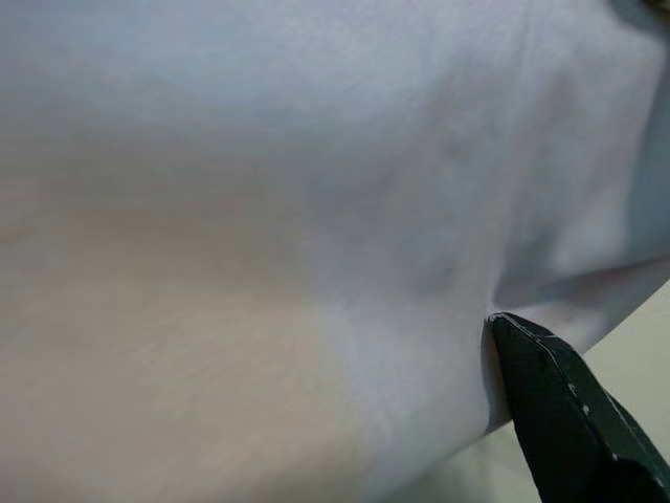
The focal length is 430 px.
From the camera's point of view, is the point at (x=422, y=452) more than 10 cm away? Yes or no?
no
Seen from the camera, which is farther off, the point at (x=518, y=227) or the point at (x=20, y=202)? Reply in plain English.
The point at (x=518, y=227) sits farther back.
From the camera, how far is the pillow at (x=313, y=211)? Reply in plain English.
6.5 cm from the camera.
camera to the point at (x=474, y=124) distance pls
Reply in plain English.
It's about 7.8 cm away.
Depth reading at the point at (x=303, y=284)? Reply in plain English.
The point at (x=303, y=284) sits about 6.7 cm away.
How far back from the lens is the point at (x=607, y=36)? Reply in plain English.
I'd say 9.6 cm.
